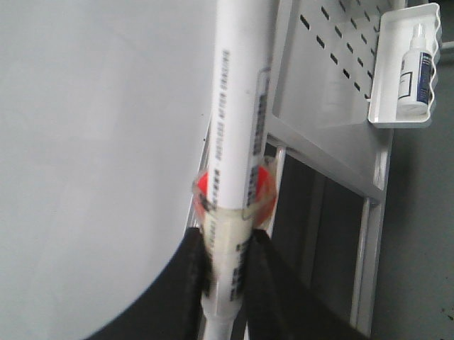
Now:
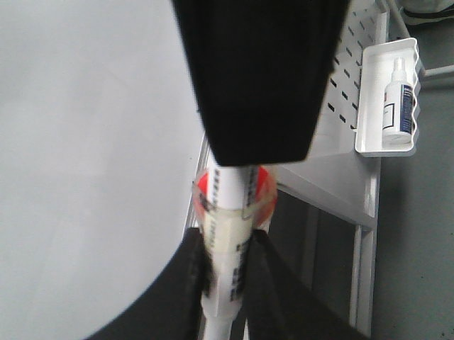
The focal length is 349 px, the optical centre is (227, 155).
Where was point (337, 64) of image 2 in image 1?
[354, 28]
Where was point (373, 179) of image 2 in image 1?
[384, 152]
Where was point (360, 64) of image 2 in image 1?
[377, 30]
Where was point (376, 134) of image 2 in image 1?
[391, 104]
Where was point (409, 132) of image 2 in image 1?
[426, 103]
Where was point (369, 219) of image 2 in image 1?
[378, 192]
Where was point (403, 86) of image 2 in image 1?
[422, 54]
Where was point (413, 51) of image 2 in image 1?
[435, 17]
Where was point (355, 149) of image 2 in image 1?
[367, 119]
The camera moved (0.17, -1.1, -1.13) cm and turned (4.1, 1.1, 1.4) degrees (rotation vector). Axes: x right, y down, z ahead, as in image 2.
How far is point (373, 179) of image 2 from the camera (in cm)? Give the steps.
Match in image 1: (384, 152)
Lens distortion: small
Without the rotation = (384, 152) rotated by (-4.1, -1.1, -1.4) degrees = (376, 173)
Shift in y = 173 - 179 = -6 px, too small to triangulate
Depth by eye ≈ 61.7 cm
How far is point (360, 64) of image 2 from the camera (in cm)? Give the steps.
Match in image 1: (377, 30)
Lens distortion: small
Without the rotation = (377, 30) rotated by (-4.1, -1.1, -1.4) degrees = (363, 55)
Shift in y = 55 - 64 = -9 px, too small to triangulate
Depth by eye ≈ 62.1 cm
